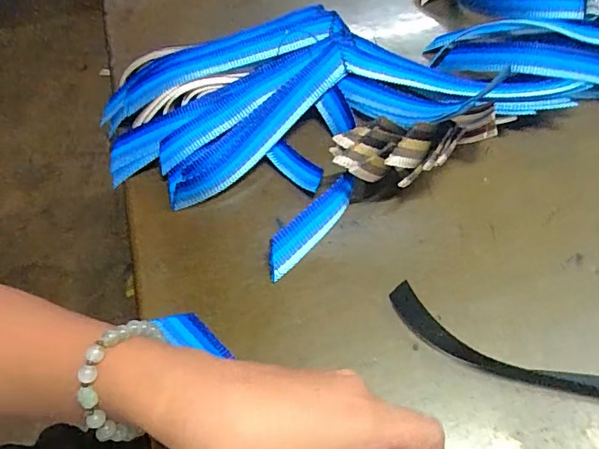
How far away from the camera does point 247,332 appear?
29.6cm

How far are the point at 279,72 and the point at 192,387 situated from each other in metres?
0.269

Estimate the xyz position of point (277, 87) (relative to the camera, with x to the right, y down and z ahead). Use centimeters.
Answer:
(-1.8, -11.1, 38.1)

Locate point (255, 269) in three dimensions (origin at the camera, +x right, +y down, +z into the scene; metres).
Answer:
(-0.030, 0.030, 0.321)

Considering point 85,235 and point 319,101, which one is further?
point 85,235

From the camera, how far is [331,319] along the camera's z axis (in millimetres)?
298

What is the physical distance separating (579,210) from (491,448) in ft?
0.611

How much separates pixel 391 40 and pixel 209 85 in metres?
0.218

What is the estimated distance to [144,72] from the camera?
40.3cm

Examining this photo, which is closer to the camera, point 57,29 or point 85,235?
point 57,29

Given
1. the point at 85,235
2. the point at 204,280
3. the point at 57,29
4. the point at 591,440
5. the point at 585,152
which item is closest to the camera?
the point at 591,440

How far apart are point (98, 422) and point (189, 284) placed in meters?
0.113

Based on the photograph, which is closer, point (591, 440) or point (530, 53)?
point (591, 440)

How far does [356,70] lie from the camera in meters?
0.388

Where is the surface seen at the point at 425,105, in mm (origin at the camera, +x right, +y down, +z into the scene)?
(101, -95, 376)

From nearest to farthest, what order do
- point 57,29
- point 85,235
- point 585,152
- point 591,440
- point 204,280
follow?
point 591,440
point 204,280
point 585,152
point 57,29
point 85,235

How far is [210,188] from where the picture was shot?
1.139 feet

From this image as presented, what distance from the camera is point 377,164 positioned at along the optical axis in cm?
31.7

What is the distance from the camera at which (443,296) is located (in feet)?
1.017

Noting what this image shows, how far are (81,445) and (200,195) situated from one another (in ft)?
0.663

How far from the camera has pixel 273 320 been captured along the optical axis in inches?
11.81

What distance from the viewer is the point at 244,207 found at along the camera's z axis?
0.361 metres

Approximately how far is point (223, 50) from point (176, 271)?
0.629ft
